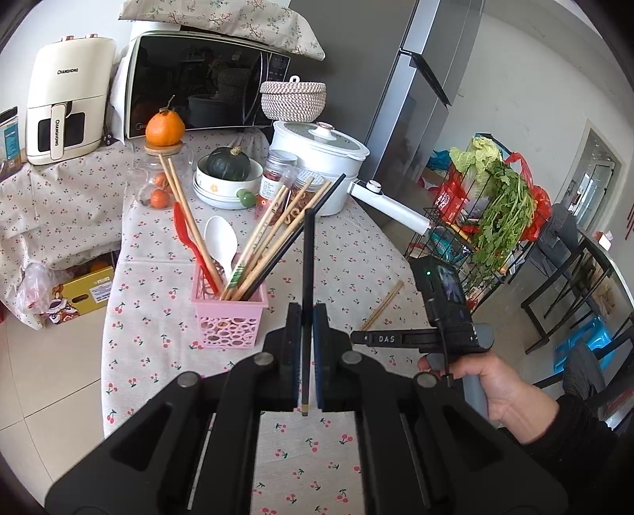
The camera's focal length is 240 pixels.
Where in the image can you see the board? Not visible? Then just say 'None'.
None
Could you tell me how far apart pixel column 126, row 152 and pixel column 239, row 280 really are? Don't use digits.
forty-eight centimetres
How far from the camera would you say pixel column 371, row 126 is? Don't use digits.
sixty-eight centimetres
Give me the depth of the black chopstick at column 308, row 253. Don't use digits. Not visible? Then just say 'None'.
fourteen centimetres
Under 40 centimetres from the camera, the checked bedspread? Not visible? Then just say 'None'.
None
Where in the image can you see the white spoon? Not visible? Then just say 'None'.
column 222, row 241
